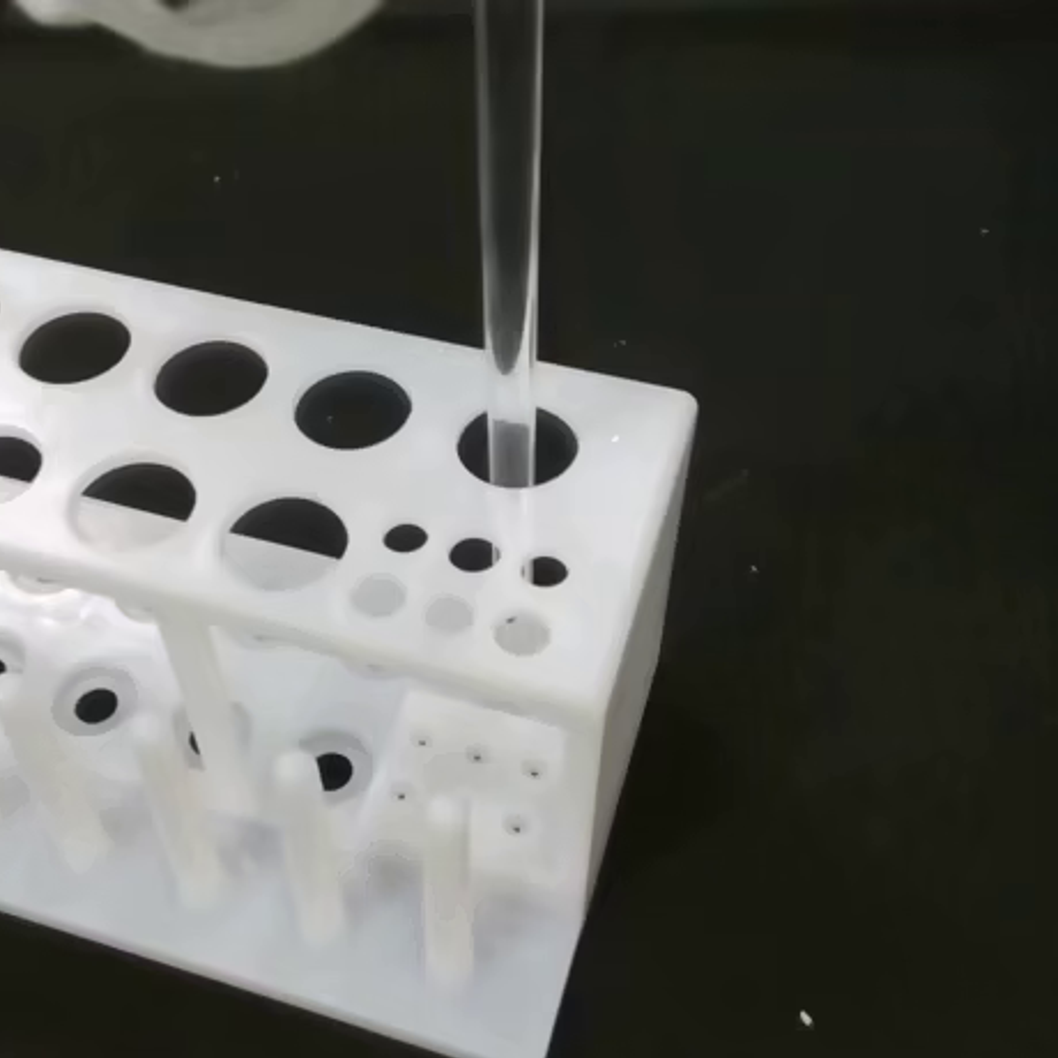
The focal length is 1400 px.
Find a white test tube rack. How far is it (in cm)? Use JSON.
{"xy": [166, 576], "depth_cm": 23.2}
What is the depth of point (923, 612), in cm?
32.9
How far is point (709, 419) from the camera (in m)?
0.368
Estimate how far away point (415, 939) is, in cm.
28.0
